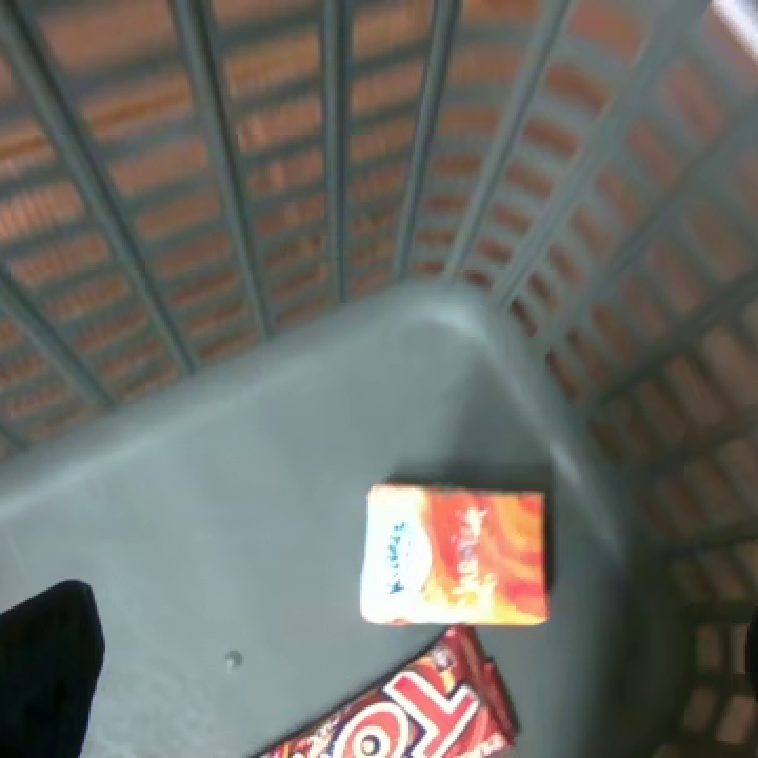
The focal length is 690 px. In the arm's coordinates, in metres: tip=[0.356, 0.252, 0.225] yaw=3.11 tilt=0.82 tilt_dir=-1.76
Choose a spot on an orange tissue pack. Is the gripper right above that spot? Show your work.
Orange tissue pack: pixel (453, 548)
Spot straight below the gripper: (334, 625)
Error right in the image ≈ 0.044 m
Error up in the image ≈ 0.029 m
Image right, in the arm's axes = (cos(yaw), sin(yaw)) = (cos(3.11), sin(3.11)) = (-1.000, 0.032)
Image up, in the arm's axes = (-sin(yaw), cos(yaw)) = (-0.032, -1.000)
Move = error right × image right + error up × image up = 0.044 × (-1.000, 0.032) + 0.029 × (-0.032, -1.000) = (-0.045, -0.028) m
New position = tip + move = (0.356, 0.252) + (-0.045, -0.028) = (0.311, 0.224) m
Distance to move = √((-0.045)² + (-0.028)²) = 0.053 m
Lined up (within 0.02 m)? 0.053 ≥ 0.02, so no
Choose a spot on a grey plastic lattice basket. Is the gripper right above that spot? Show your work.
Grey plastic lattice basket: pixel (712, 217)
Spot straight below the gripper: (334, 625)
Error right in the image ≈ 0.099 m
Error up in the image ≈ 0.115 m
Image right, in the arm's axes = (cos(yaw), sin(yaw)) = (cos(3.11), sin(3.11)) = (-1.000, 0.032)
Image up, in the arm's axes = (-sin(yaw), cos(yaw)) = (-0.032, -1.000)
Move = error right × image right + error up × image up = 0.099 × (-1.000, 0.032) + 0.115 × (-0.032, -1.000) = (-0.103, -0.112) m
New position = tip + move = (0.356, 0.252) + (-0.103, -0.112) = (0.253, 0.140) m
Distance to move = √((-0.103)² + (-0.112)²) = 0.152 m
Lined up (within 0.02 m)? 0.152 ≥ 0.02, so no
